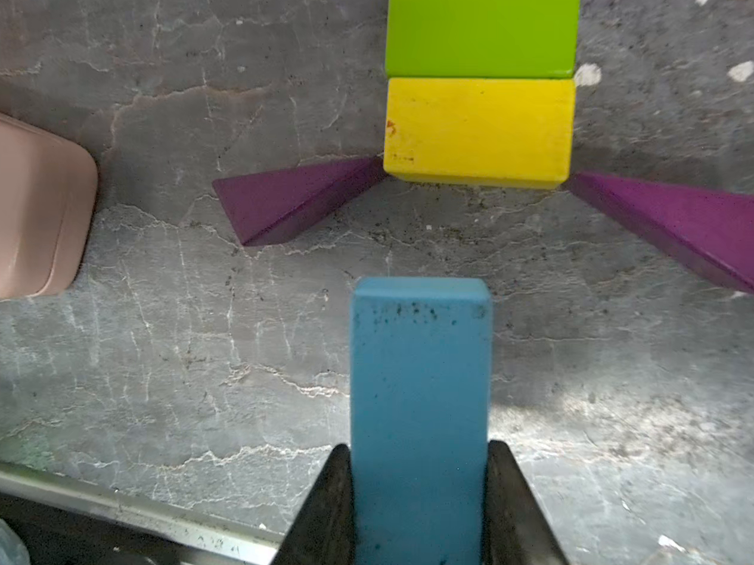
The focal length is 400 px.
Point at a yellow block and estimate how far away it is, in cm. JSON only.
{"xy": [486, 133], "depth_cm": 12.7}
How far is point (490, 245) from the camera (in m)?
0.155
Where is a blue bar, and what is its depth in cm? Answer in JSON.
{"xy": [418, 321], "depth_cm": 7.9}
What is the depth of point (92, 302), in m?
0.189
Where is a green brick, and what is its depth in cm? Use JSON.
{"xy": [466, 26], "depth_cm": 12.6}
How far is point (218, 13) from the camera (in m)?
0.174
